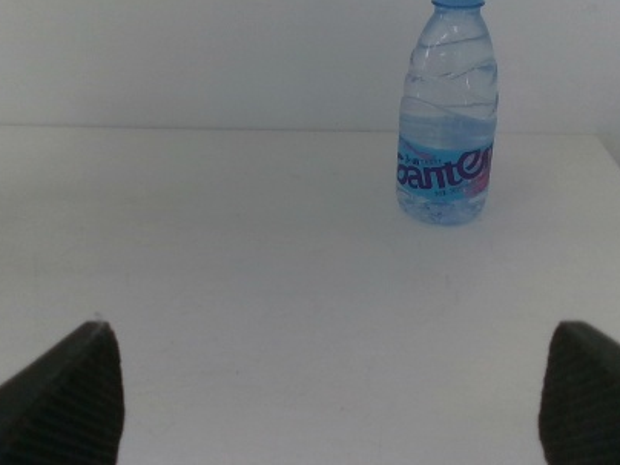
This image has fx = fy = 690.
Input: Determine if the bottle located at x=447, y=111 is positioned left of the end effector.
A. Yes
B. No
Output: B.
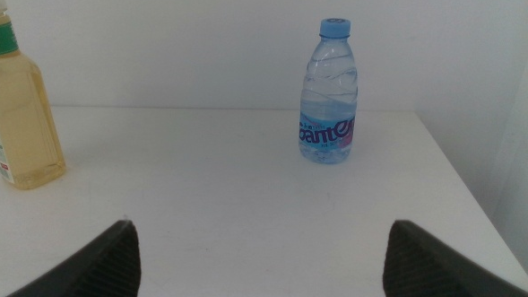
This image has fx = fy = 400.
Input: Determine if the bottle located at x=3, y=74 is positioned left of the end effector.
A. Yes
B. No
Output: A.
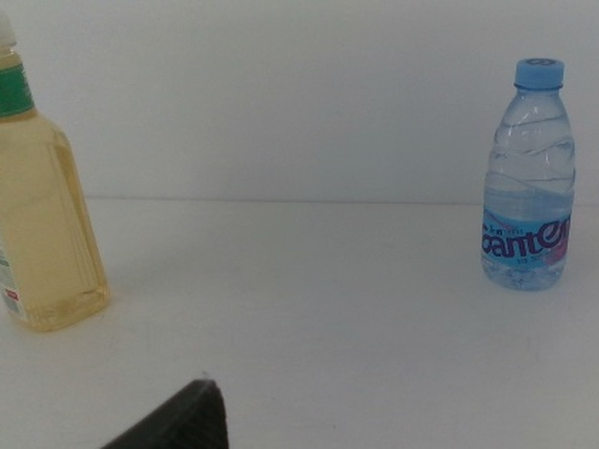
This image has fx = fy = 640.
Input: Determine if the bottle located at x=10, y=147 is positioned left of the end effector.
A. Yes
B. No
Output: A.
